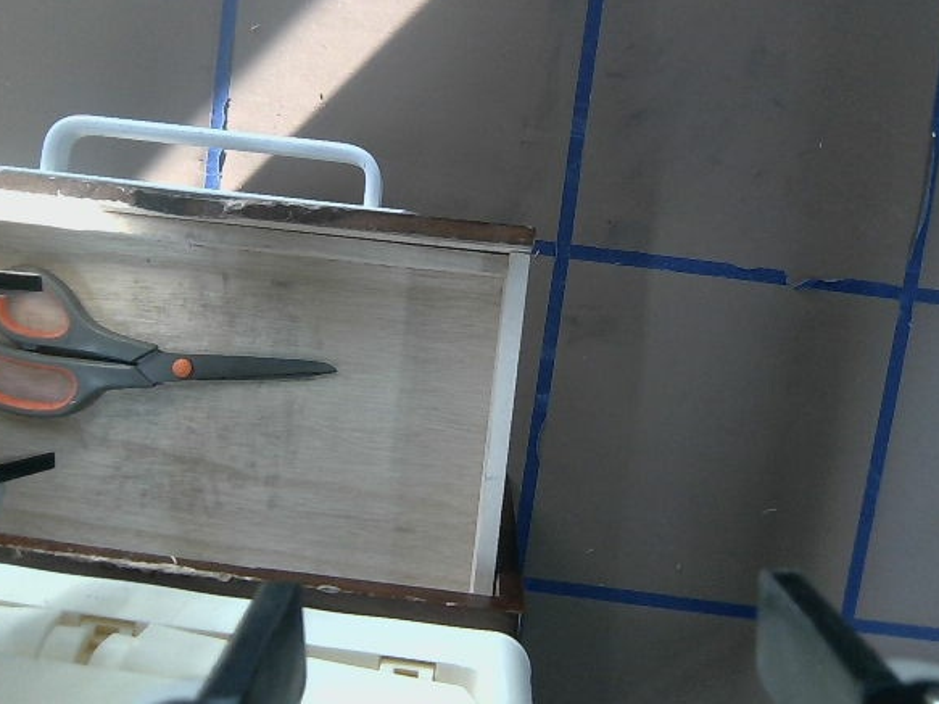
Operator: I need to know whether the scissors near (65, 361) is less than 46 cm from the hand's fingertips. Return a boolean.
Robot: true
